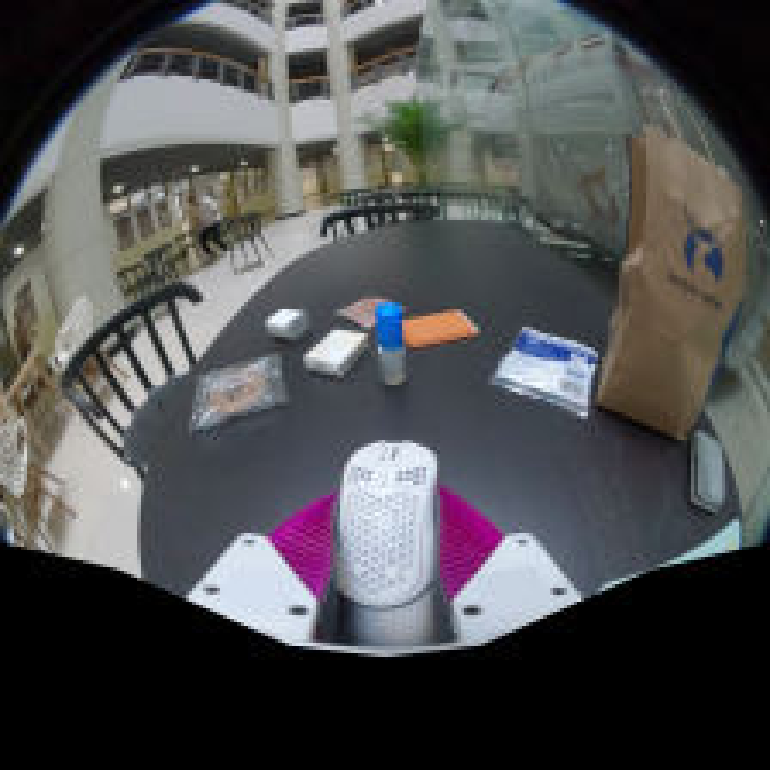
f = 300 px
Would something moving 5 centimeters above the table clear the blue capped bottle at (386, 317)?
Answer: no
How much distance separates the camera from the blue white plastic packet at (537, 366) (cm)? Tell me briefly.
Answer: Estimated at 29.6 centimeters.
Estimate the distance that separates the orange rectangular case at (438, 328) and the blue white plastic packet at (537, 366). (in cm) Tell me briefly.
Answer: Looks like 13.6 centimeters.
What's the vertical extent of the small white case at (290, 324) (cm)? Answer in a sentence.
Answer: I'd say 2.7 centimeters.
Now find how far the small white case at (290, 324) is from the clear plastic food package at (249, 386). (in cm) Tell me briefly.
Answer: Estimated: 11.4 centimeters.
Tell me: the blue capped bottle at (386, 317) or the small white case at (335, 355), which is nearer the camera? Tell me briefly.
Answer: The blue capped bottle.
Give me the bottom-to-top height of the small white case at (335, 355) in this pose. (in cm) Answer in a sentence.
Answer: It's 1.5 centimeters tall.
